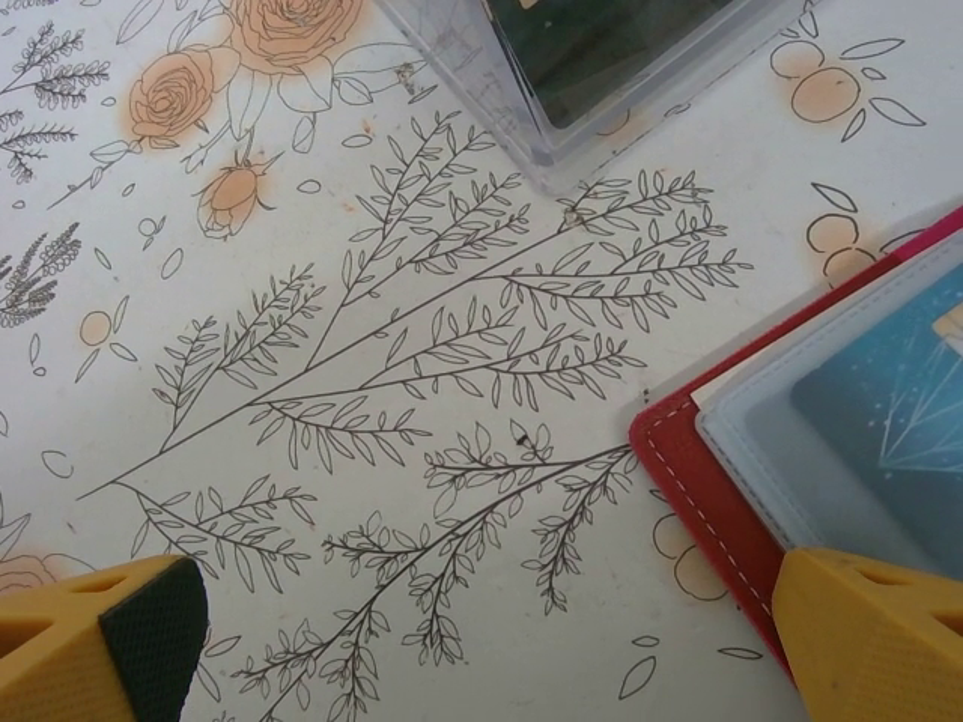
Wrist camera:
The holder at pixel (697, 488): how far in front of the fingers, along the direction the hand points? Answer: 0.7 in from the fingertips.
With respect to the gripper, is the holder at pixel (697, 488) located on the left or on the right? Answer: Right, judging by the image.
